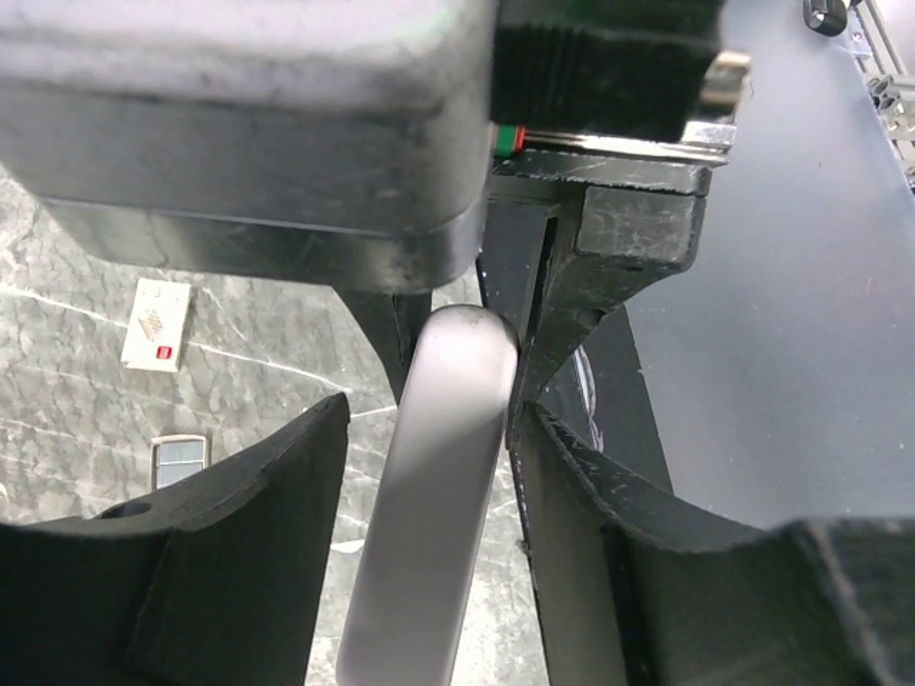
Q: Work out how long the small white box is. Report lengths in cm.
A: ~5.5 cm
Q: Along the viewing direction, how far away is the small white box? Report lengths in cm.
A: ~33.9 cm
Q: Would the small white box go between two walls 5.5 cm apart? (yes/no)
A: Yes
